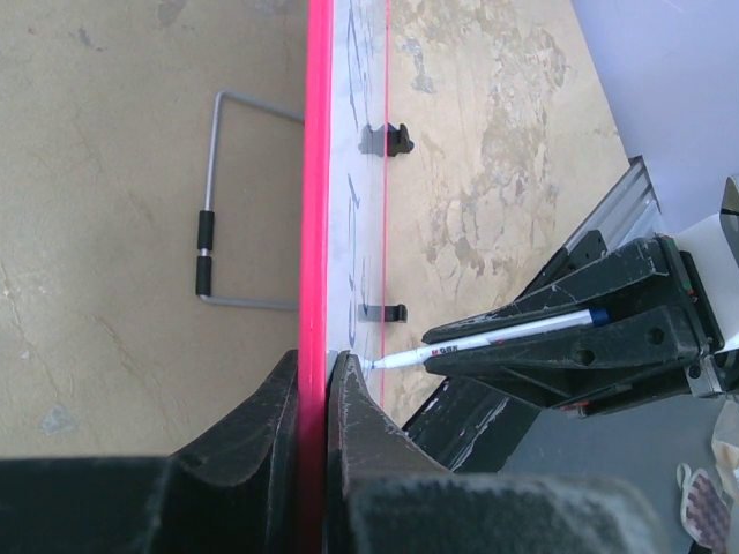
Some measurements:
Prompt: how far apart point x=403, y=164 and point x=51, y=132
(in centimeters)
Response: Just about 28.4 cm.

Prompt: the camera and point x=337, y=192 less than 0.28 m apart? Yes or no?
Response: yes

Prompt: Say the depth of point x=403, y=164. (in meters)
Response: Its depth is about 0.462 m.

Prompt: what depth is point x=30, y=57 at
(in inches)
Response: Estimated at 11.1 in.

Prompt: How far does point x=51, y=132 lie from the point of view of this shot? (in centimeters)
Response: Maybe 28.4 cm.

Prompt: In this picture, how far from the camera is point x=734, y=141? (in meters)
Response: 0.678 m or so.

